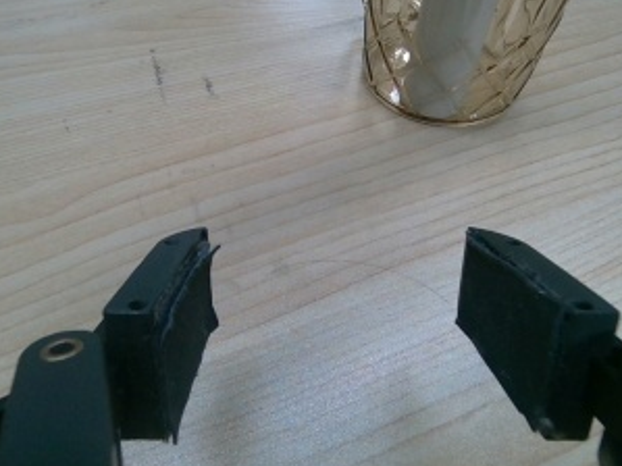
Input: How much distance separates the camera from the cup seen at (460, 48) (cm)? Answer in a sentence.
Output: From the lens, the cup seen at (460, 48) is about 16.6 cm away.
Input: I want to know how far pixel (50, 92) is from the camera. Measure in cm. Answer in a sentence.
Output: The distance between the lens and pixel (50, 92) is 20.0 cm.
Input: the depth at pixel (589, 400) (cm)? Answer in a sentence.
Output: In camera coordinates, pixel (589, 400) has a depth of 7.2 cm.
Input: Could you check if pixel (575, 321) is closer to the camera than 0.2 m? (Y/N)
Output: Y
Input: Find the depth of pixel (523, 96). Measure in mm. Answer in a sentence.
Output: In camera coordinates, pixel (523, 96) has a depth of 205 mm.
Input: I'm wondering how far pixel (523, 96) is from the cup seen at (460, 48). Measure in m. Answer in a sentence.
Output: In the real scene, the cup seen at (460, 48) and pixel (523, 96) are separated by 0.056 m, point to point.
